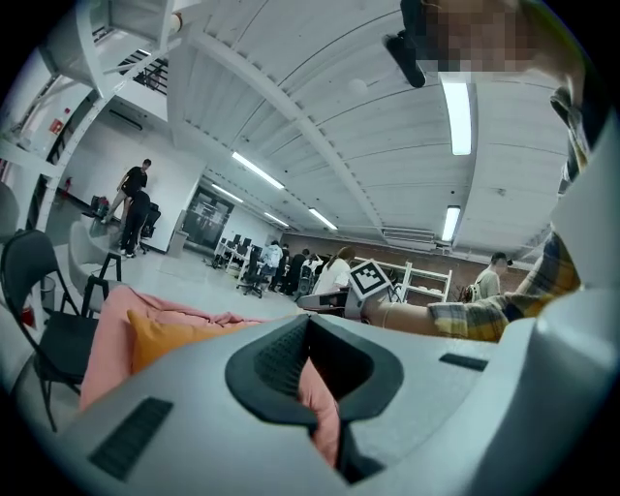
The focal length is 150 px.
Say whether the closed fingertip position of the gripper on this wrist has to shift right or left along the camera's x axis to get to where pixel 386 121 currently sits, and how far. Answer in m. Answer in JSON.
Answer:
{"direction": "right", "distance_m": 0.905}

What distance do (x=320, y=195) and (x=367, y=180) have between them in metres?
1.369

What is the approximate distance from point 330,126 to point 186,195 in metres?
3.899

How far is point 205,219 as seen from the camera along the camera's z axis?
14.324 feet

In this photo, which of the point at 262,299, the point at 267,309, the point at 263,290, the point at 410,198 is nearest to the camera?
the point at 410,198

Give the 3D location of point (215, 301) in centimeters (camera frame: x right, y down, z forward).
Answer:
(-162.5, 99.8, 222.1)

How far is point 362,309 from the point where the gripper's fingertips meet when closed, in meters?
0.191

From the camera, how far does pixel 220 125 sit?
205.0 cm

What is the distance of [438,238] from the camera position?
302.8cm

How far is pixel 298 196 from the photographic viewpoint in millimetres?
4030

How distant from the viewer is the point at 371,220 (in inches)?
135.01

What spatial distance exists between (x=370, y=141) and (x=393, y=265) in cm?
312.3

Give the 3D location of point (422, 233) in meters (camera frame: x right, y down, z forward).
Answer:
(2.915, -0.281, 3.176)

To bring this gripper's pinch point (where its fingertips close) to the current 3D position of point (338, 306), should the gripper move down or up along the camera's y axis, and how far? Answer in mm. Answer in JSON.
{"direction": "down", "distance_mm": 76}

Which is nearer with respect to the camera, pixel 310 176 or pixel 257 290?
pixel 310 176

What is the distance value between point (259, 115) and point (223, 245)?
4031 mm

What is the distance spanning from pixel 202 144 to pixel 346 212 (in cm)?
411.2

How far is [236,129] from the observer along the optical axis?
210.0 cm

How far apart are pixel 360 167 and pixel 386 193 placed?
80.1 cm

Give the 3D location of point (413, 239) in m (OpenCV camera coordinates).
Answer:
(2.725, -0.135, 3.339)

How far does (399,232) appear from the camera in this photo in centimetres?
361.8

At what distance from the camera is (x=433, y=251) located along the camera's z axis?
3.277 m

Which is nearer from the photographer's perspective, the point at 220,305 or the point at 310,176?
the point at 220,305

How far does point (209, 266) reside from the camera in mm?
3996

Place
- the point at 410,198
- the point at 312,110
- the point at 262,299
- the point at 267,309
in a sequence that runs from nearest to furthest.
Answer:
the point at 312,110 → the point at 410,198 → the point at 267,309 → the point at 262,299

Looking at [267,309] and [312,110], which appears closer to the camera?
[312,110]

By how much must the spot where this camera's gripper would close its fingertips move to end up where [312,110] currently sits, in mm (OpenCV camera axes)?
(43, -1780, 1382)
